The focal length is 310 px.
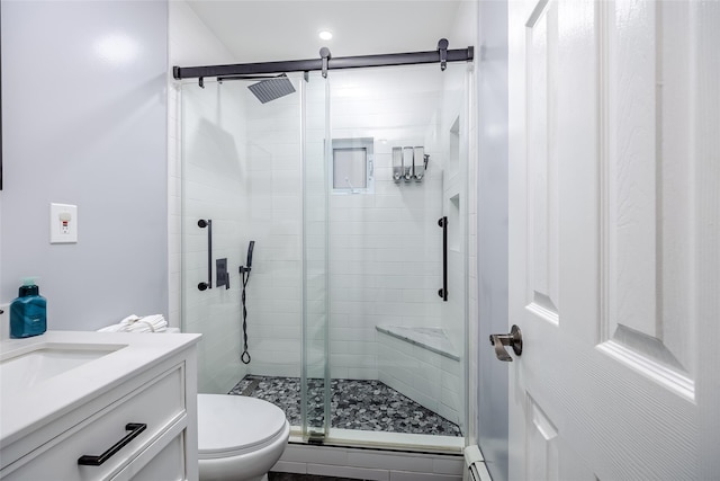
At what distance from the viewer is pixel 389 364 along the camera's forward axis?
6.65ft

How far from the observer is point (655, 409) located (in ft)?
1.11

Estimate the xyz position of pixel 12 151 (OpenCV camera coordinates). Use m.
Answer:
(-0.98, -0.25, 0.88)

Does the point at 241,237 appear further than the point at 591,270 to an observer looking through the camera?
Yes

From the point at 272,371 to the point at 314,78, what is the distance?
1.78 meters

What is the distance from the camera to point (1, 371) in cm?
72

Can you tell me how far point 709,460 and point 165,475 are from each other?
3.07ft

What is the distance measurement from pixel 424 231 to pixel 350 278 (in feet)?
1.93

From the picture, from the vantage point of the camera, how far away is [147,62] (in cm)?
144

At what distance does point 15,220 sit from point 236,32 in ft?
5.60

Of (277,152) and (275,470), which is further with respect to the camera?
(277,152)

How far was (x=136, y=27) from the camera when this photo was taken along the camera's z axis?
53.6 inches

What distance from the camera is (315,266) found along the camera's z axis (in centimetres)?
181

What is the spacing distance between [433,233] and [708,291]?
1.74m

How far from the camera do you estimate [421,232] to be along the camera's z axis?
6.70ft

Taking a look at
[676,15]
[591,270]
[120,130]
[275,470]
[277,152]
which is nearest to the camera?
[676,15]

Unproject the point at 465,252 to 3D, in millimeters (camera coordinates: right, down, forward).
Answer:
(553, 65, 1629)

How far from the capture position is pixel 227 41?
209 cm

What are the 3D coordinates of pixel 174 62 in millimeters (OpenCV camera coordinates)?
(-982, -943, 1644)

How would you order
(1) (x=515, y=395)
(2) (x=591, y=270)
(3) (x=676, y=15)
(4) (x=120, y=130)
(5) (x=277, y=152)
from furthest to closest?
(5) (x=277, y=152) > (4) (x=120, y=130) > (1) (x=515, y=395) > (2) (x=591, y=270) > (3) (x=676, y=15)

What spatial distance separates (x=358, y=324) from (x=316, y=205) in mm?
867

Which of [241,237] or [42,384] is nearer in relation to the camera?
[42,384]

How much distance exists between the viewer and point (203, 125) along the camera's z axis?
6.07ft
